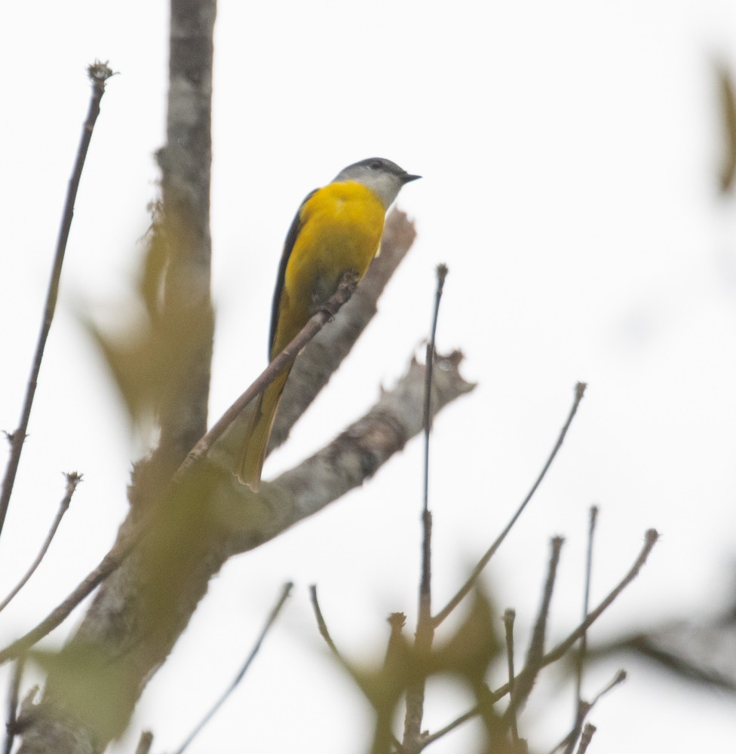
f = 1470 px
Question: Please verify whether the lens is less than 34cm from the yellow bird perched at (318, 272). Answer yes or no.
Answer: No.

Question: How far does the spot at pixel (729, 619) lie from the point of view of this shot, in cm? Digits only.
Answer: 25.4

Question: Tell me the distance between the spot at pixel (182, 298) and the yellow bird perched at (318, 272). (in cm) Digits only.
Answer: 41.9

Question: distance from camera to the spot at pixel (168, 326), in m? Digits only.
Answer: 0.271

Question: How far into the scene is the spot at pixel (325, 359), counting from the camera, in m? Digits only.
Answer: 0.670

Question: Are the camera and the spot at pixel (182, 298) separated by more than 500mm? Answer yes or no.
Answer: No.

